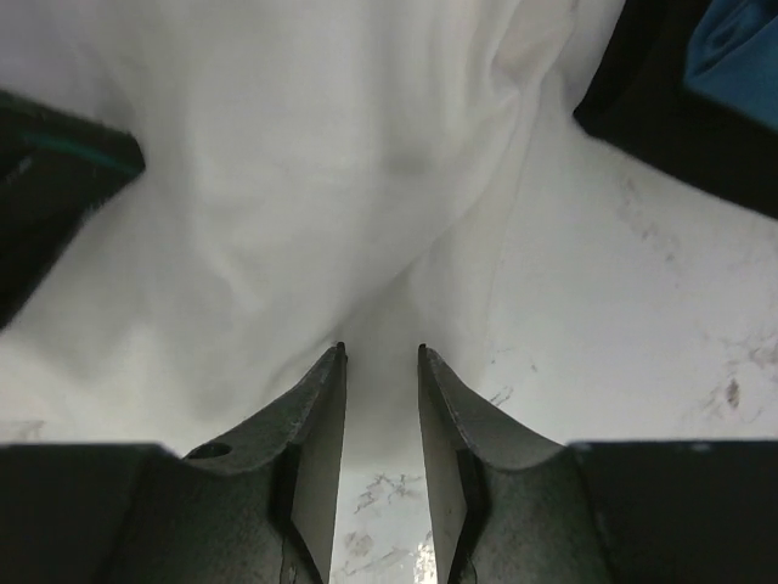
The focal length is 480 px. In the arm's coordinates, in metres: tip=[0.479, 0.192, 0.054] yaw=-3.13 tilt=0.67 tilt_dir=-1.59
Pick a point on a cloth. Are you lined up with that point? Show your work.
Cloth: pixel (733, 45)
Going straight down, the gripper lands at: (378, 327)
Offset right in the image ≈ 0.088 m
Offset up in the image ≈ 0.087 m
Image right, in the arm's axes = (cos(yaw), sin(yaw)) = (cos(-3.13), sin(-3.13)) = (-1.000, -0.012)
Image up, in the arm's axes = (-sin(yaw), cos(yaw)) = (0.012, -1.000)
Move = offset right * image right + offset up * image up = 0.088 * (-1.000, -0.012) + 0.087 * (0.012, -1.000) = (-0.087, -0.088) m
Target = tip + move = (0.479, 0.192) + (-0.087, -0.088) = (0.392, 0.104) m
Distance to move = sqrt((-0.087)^2 + (-0.088)^2) = 0.124 m
Lined up (within 0.02 m)? 0.124 >= 0.02, so no
